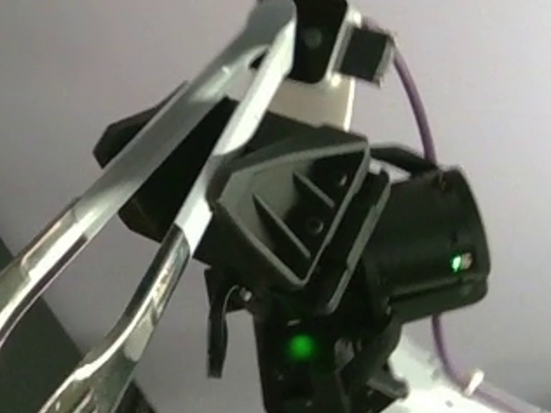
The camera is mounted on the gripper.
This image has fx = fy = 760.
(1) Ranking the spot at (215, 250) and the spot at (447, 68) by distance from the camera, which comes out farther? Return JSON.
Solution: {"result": "spot at (447, 68)"}
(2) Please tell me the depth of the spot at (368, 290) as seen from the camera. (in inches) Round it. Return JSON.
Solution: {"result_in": 15}
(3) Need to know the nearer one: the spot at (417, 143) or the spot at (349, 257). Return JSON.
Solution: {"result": "spot at (349, 257)"}
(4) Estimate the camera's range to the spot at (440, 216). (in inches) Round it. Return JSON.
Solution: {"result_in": 15}
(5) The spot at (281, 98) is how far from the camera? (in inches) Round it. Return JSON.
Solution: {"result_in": 13}
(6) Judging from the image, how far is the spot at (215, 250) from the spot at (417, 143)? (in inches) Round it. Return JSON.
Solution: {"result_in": 21}
